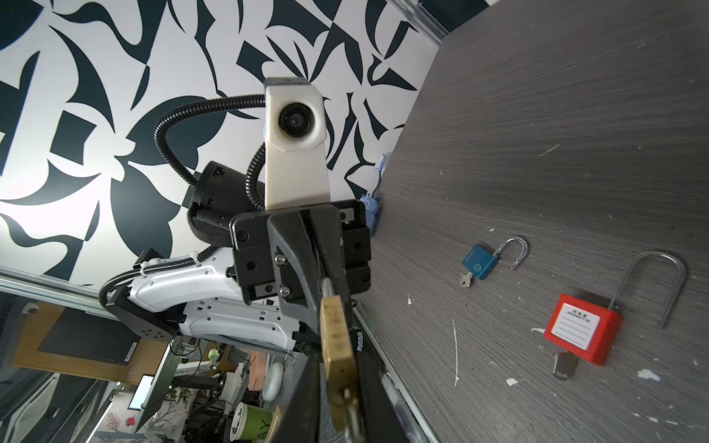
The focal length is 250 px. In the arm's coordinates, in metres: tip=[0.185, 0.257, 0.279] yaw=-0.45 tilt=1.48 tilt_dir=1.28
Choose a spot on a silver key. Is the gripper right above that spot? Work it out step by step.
Silver key: at (350, 416)
Spot straight below the gripper: below the image
Error right in the image ~ 0.012 m
Error up in the image ~ -0.019 m, ignoring height (the point only appears above the landing spot because of the viewpoint)
Image right, in the arm's axes = (cos(yaw), sin(yaw)) = (cos(-0.45), sin(-0.45)) = (0.900, -0.435)
Image up, in the arm's axes = (-sin(yaw), cos(yaw)) = (0.435, 0.900)
Move = error right * image right + error up * image up = 0.012 * (0.900, -0.435) + (-0.019) * (0.435, 0.900) = (0.003, -0.022) m
Target = tip + move = (0.185, 0.257) + (0.003, -0.022) = (0.188, 0.235) m
Length of the move = sqrt(0.003**2 + (-0.022)**2) = 0.022 m
Lined up (within 0.02 m)? 0.022 >= 0.02, so no
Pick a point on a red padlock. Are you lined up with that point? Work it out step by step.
Red padlock: at (583, 331)
Spot straight below the gripper: below the image
Error right in the image ~ 0.024 m
Error up in the image ~ 0.075 m
Image right, in the arm's axes = (cos(yaw), sin(yaw)) = (cos(-0.45), sin(-0.45)) = (0.900, -0.435)
Image up, in the arm's axes = (-sin(yaw), cos(yaw)) = (0.435, 0.900)
Move = error right * image right + error up * image up = 0.024 * (0.900, -0.435) + 0.075 * (0.435, 0.900) = (0.054, 0.057) m
Target = tip + move = (0.185, 0.257) + (0.054, 0.057) = (0.239, 0.314) m
Length of the move = sqrt(0.054**2 + 0.057**2) = 0.079 m
Lined up (within 0.02 m)? 0.079 >= 0.02, so no
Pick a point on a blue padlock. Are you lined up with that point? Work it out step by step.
Blue padlock: at (482, 263)
Spot straight below the gripper: below the image
Error right in the image ~ -0.022 m
Error up in the image ~ 0.192 m
Image right, in the arm's axes = (cos(yaw), sin(yaw)) = (cos(-0.45), sin(-0.45)) = (0.900, -0.435)
Image up, in the arm's axes = (-sin(yaw), cos(yaw)) = (0.435, 0.900)
Move = error right * image right + error up * image up = -0.022 * (0.900, -0.435) + 0.192 * (0.435, 0.900) = (0.064, 0.182) m
Target = tip + move = (0.185, 0.257) + (0.064, 0.182) = (0.249, 0.439) m
Length of the move = sqrt(0.064**2 + 0.182**2) = 0.193 m
Lined up (within 0.02 m)? 0.193 >= 0.02, so no
